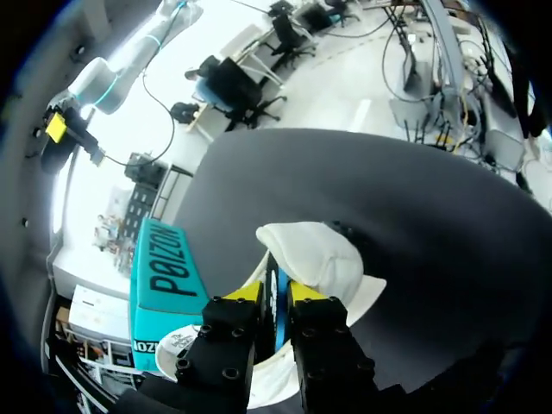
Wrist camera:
Prompt: Measure the straight-line distance from the shoe at x=314, y=249 to the shoebox at x=167, y=281. Don't use digits.
Response: thirty-four centimetres

Prompt: I'd like the distance from the camera to the shoebox at x=167, y=281. Don't use digits.
Response: thirty-one centimetres

Prompt: Can you tell how far the shoe at x=314, y=249 is from the camera? Don't use digits.
Response: twelve centimetres

Prompt: How far back from the lens is the spot at x=145, y=185? Don't use digits.
Response: two hundred four centimetres

